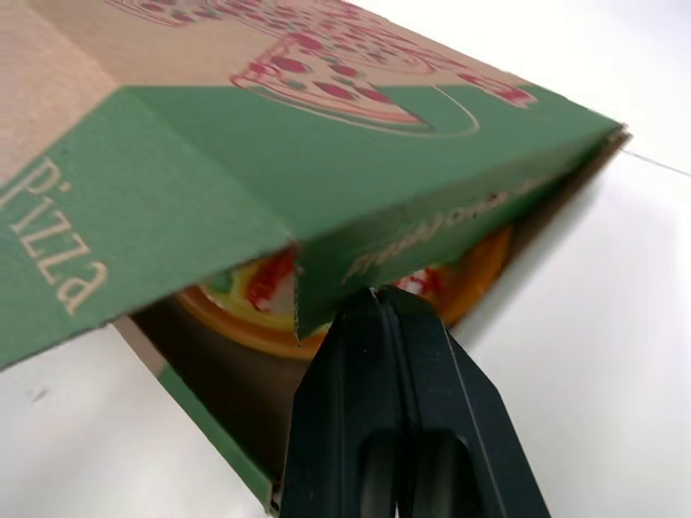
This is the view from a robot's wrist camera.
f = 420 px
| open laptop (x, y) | Not found. |
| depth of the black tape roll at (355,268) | Not in frame. |
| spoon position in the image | Spoon not visible. |
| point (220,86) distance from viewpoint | 8.3 cm. |
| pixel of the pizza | (221,307) |
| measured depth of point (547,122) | 14.8 cm. |
